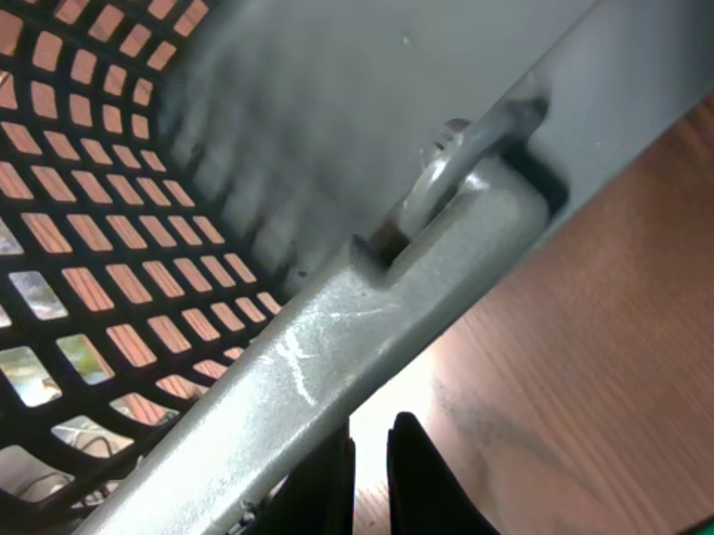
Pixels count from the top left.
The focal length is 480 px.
<question>Camera distance of the spot at column 148, row 37, in centimeters? Leave out the unit.</question>
<answer>32.2</answer>
<question>Find the depth of the spot at column 234, row 461. Give it in centimeters. Leave out the unit.</question>
<answer>7.6</answer>
<question>depth from camera for the spot at column 295, row 434
Give it in centimeters. Leave out the unit.</question>
<answer>7.4</answer>
<question>Tell me the distance between the spot at column 234, row 461 and the spot at column 295, row 434. Give it in centimeters. Leave out the unit.</question>
<answer>1.1</answer>
